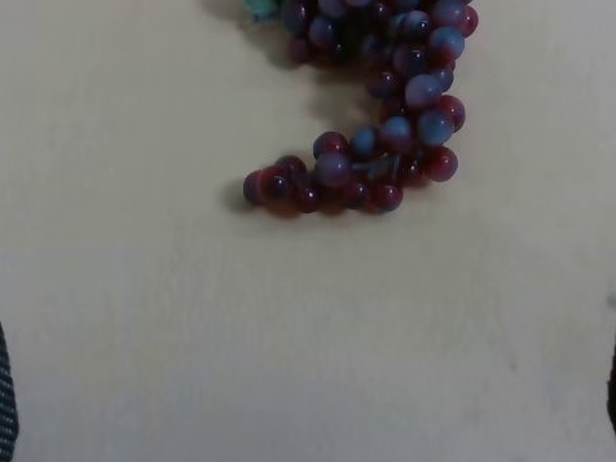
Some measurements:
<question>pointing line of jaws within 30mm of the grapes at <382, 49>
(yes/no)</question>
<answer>No.</answer>
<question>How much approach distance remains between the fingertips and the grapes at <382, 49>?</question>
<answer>Counting only the direction the gripper points, the grapes at <382, 49> is ahead of the jaw tips by 322mm.</answer>
